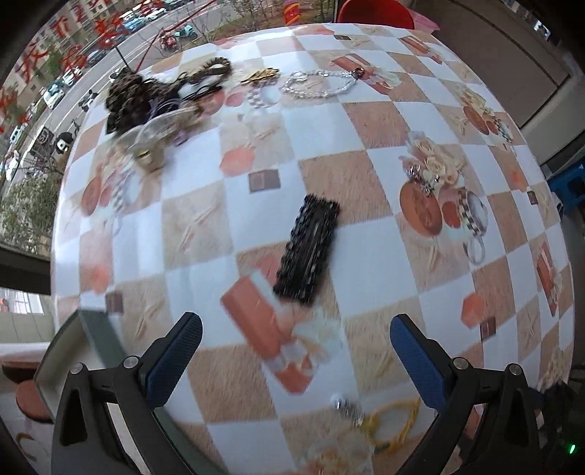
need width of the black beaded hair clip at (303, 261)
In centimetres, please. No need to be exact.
3 centimetres
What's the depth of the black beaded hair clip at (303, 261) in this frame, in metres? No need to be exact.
0.16 metres
